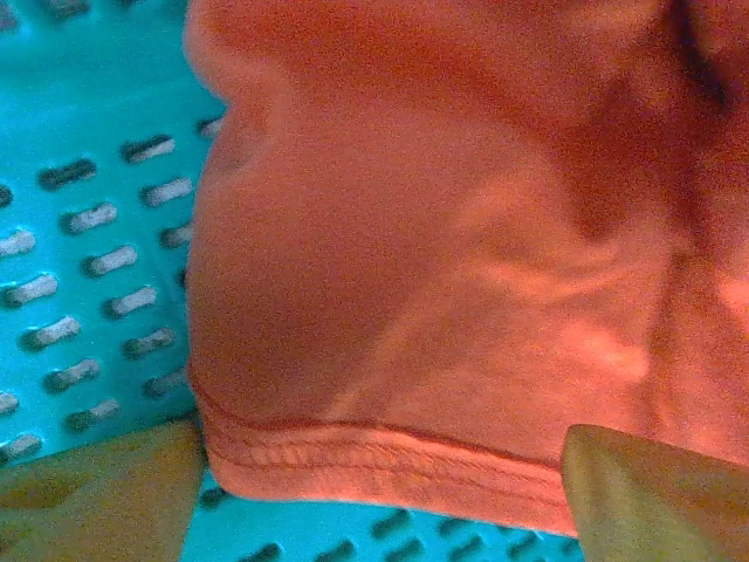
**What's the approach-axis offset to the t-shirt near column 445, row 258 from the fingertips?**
Approx. 1in

